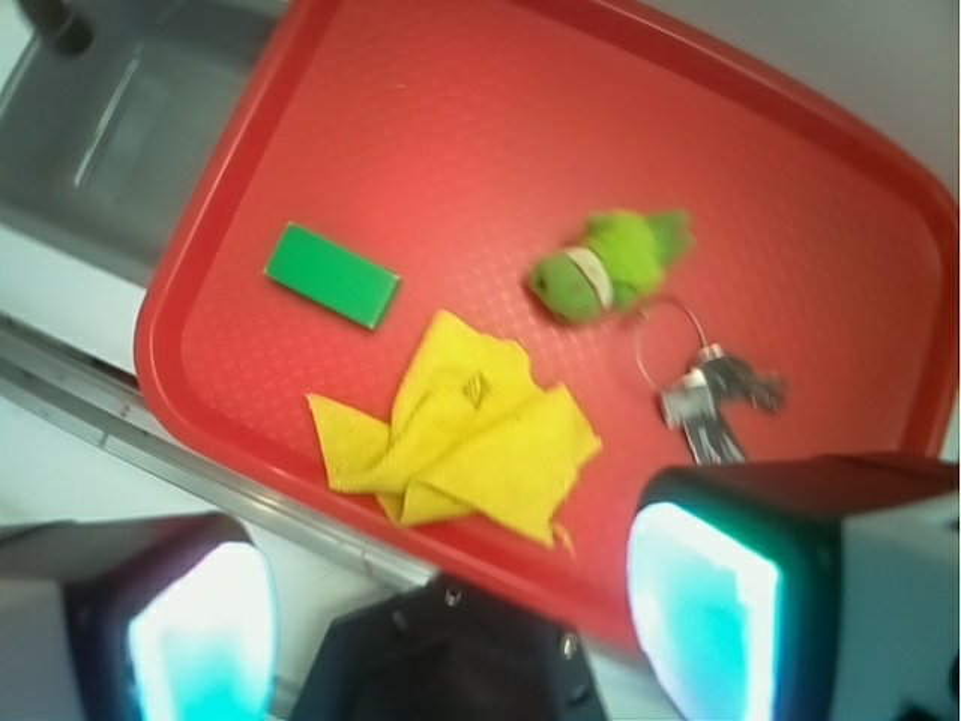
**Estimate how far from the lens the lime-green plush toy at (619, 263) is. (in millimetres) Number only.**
216

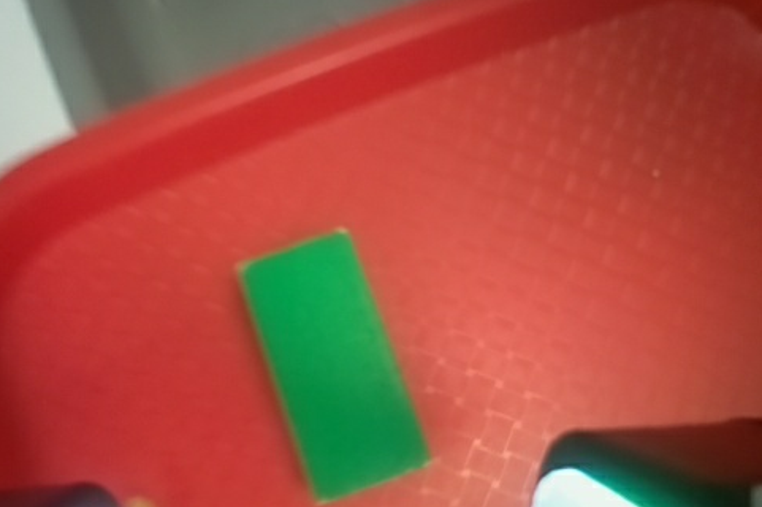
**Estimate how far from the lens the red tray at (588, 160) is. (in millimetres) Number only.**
147

